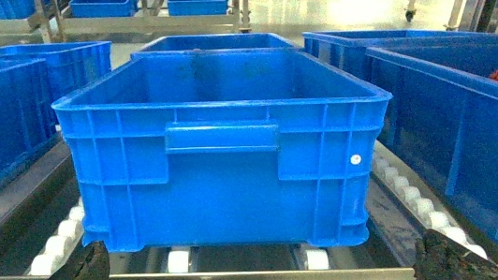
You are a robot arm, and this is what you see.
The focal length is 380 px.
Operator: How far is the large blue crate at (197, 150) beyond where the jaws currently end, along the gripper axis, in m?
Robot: 0.223 meters
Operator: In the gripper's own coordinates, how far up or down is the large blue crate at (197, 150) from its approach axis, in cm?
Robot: 8.5 centimeters down
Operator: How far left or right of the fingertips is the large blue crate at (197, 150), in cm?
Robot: 3.4 centimeters to the left
